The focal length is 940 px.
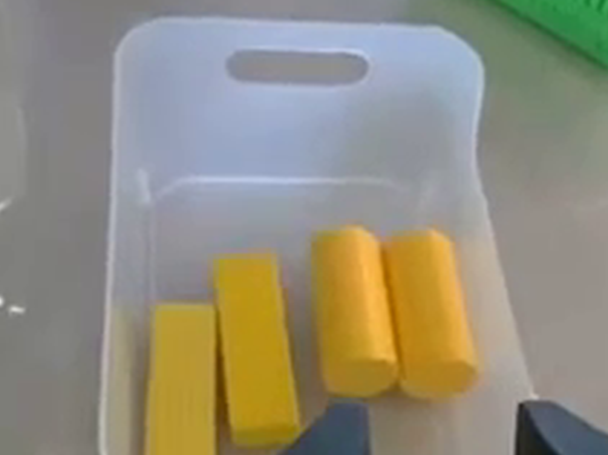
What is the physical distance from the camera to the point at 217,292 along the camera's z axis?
0.36 m

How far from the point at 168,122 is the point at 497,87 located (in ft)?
0.58

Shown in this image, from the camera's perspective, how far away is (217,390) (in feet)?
1.15

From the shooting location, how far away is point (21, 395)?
13.67 inches

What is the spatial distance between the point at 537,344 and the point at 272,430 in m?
0.12

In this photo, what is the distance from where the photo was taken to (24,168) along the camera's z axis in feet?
1.35

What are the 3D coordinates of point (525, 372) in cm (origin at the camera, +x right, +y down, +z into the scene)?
(8.6, 5.6, 35.3)

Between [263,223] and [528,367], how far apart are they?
0.13 m

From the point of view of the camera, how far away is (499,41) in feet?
1.63

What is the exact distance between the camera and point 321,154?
1.361ft

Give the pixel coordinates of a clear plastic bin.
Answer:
[295,102]

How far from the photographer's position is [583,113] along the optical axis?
1.547ft

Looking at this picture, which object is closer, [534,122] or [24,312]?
[24,312]

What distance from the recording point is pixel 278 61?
37.8cm

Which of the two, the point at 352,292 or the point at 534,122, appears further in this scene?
the point at 534,122

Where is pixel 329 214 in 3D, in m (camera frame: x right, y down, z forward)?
(0.012, -0.005, 0.412)

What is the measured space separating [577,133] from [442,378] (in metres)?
0.18

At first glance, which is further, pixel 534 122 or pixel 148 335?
pixel 534 122
